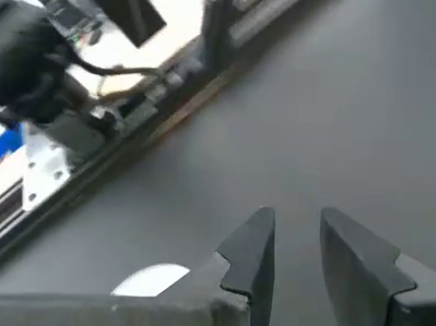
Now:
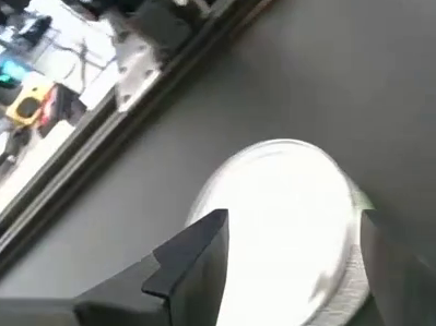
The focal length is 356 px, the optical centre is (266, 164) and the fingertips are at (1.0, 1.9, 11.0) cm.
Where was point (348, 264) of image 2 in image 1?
out of view
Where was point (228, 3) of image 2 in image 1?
[141, 120]
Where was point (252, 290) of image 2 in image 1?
out of view
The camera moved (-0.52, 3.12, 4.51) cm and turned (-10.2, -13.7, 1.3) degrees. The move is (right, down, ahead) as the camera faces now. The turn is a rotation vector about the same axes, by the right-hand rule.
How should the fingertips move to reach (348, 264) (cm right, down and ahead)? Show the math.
Match in image 1: out of view, so can't triangulate
Estimated depth ≈ 12.3 cm
Right of the camera = (x − centre x) × depth / focal length = (348 − 266) × 12.3 / 356 = 2.8 cm
Down from the camera = (y − centre y) × depth / focal length = (264 − 164) × 12.3 / 356 = 3.5 cm
Offset = (right, down, depth) − fingertips = (2.8, 3.5, 12.3) − (1.0, 1.9, 11.0) = (1.8, 1.6, 1.3) cm
Would the fingertips close on that exact spot? no
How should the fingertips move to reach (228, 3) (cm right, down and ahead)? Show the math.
Match in image 1: (141, 120)
Lens distortion: small
Corrected for the turn = (141, 120) rotated by (10.2, 13.7, -1.3) degrees = (227, 59)
Parallax in y = 59 − 3 = 56 px
Pixels from centre = 59 − 164 = -105 px
Depth = (focal length × move down − pixels from centre × move ahead) / parallax = (356 × 3.12 − (-105) × 4.51) / 56 = (1110.72 − (-473.55)) / 56 = 1584.27 / 56 = 28.3 cm
Right of the camera = (x − centre x) × depth / focal length = (228 − 266) × 28.3 / 356 = -3.0 cm
Down from the camera = (y − centre y) × depth / focal length = (3 − 164) × 28.3 / 356 = -12.8 cm
Offset = (right, down, depth) − fingertips = (-3.0, -12.8, 28.3) − (1.0, 1.9, 11.0) = (-4.0, -14.7, 17.3) cm
Would the fingertips close on that exact spot? no
